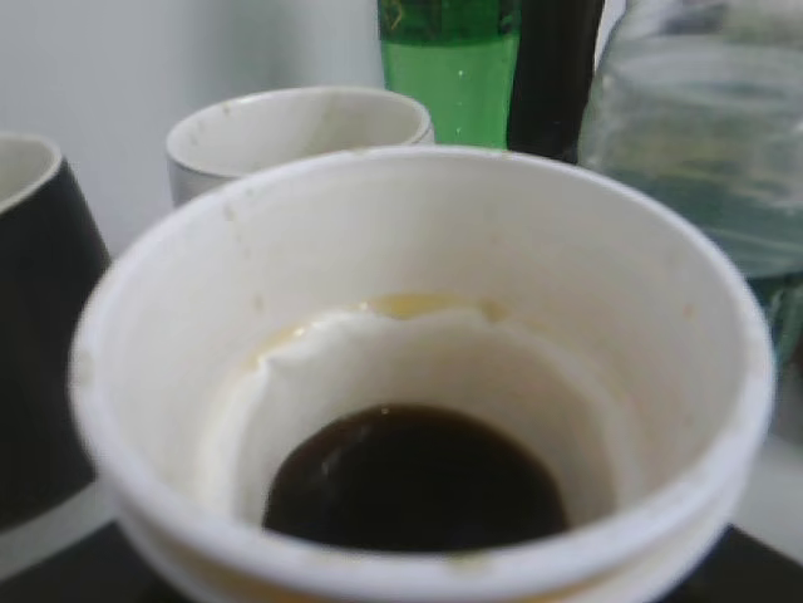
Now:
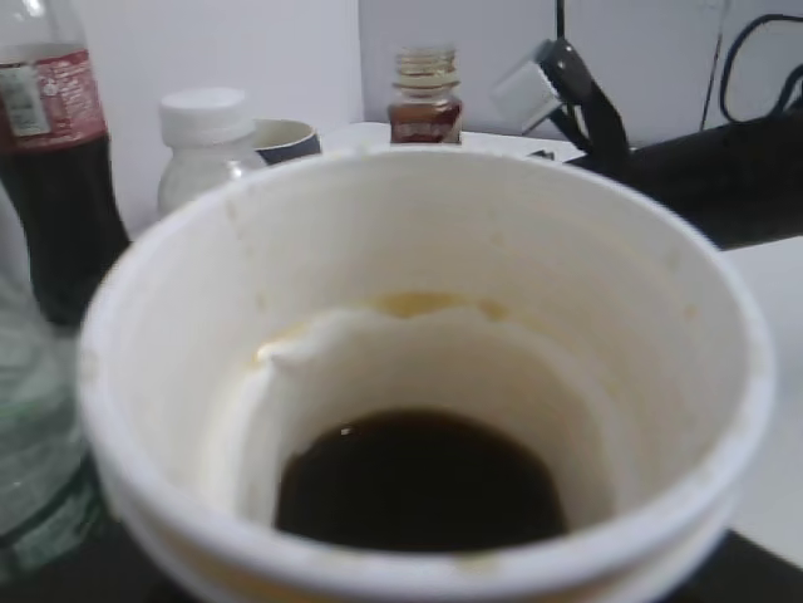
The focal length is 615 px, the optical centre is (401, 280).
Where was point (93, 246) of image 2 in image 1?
[570, 89]
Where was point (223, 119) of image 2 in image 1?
out of view
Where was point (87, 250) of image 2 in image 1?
[564, 92]
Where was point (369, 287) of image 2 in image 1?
moved
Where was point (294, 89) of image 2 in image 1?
out of view
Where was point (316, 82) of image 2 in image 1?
out of view
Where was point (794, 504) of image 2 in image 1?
out of view
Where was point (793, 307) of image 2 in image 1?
out of view
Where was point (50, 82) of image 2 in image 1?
out of view
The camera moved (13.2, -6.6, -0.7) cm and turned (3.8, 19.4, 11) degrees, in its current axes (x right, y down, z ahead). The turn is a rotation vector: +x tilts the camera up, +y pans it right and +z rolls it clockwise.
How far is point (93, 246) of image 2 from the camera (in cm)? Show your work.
Match in image 1: (570, 89)
Lens distortion: small
Corrected for the turn = (570, 89) rotated by (-3.8, -19.4, -11) degrees = (324, 129)
Parallax in x = 324 - 93 = 231 px
Pixels from centre = 324 - 401 = -77 px
Depth = (focal length * move right - pixels from centre * move ahead) / parallax = (615 * 13.2 - (-77) * (-0.7)) / 231 = (8118 - 53.9) / 231 = 8064.1 / 231 = 34.9 cm
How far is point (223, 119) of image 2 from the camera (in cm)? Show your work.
Match in image 1: out of view, so can't triangulate
Depth ≈ 27.0 cm
